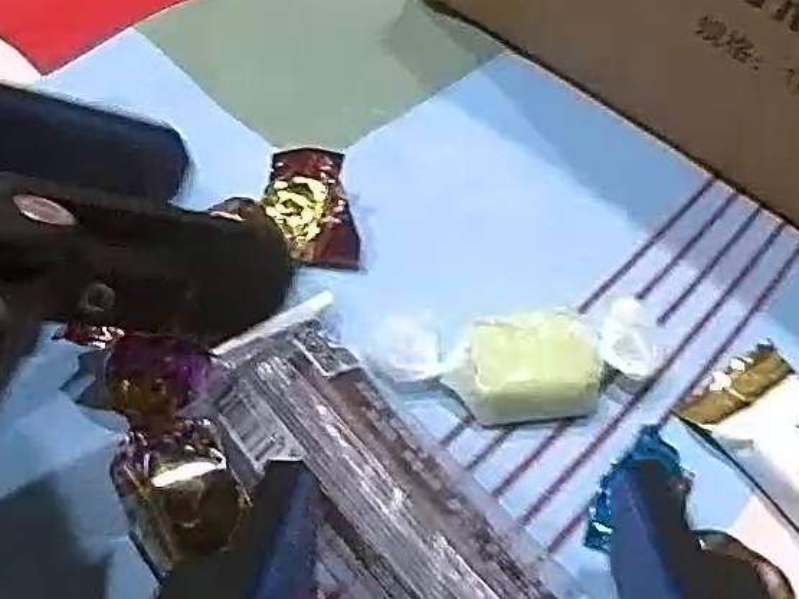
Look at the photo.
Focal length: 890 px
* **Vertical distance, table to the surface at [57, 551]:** 0.0 centimeters.
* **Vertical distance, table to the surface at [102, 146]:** 3.3 centimeters.
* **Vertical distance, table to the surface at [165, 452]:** 1.7 centimeters.
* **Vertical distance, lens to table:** 13.5 centimeters.
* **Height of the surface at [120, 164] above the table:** 2.9 centimeters.
